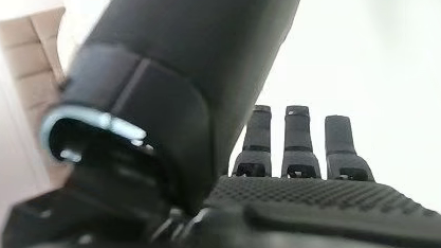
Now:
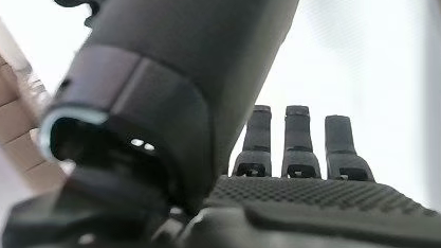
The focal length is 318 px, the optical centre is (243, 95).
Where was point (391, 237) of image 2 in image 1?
on the gripper
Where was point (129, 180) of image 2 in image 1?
on the gripper
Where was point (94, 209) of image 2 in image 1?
on the gripper
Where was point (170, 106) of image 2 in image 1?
on the gripper
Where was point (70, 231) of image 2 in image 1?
on the gripper
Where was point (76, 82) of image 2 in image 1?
on the gripper
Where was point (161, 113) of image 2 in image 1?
on the gripper
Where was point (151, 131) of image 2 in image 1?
on the gripper
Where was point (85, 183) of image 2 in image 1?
on the gripper
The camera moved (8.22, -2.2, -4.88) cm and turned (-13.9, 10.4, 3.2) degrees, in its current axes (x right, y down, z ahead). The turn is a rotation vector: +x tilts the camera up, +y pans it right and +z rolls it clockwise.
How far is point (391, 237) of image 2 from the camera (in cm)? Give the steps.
Match in image 1: it moves with the camera, so can't triangulate
Depth ~ 5.0 cm
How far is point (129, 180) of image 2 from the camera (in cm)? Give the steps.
Match in image 1: it moves with the camera, so can't triangulate
Depth ~ 5.0 cm
